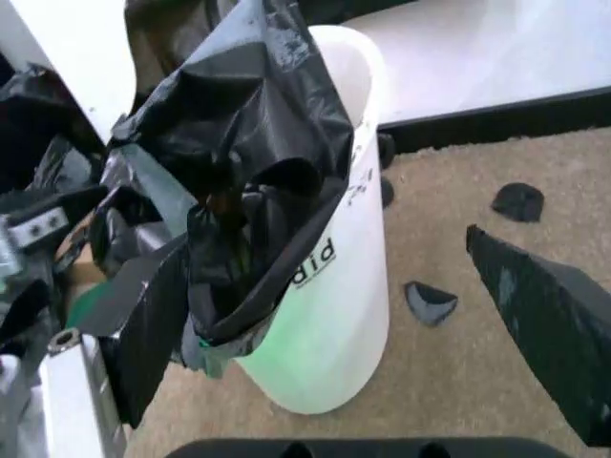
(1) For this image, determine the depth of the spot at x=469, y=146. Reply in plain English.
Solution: Roughly 21.8 inches from the viewpoint.
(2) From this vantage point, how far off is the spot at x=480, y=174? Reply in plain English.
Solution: About 20.2 inches from the camera.
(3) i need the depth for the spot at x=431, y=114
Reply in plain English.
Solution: Looks like 21.7 inches.
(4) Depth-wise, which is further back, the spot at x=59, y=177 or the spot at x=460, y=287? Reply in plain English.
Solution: The spot at x=59, y=177 is farther.
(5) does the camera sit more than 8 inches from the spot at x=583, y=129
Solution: yes
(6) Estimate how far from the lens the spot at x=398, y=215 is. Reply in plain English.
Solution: Its depth is about 20.7 inches.
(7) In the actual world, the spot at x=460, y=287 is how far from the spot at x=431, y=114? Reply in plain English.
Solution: 9.9 inches
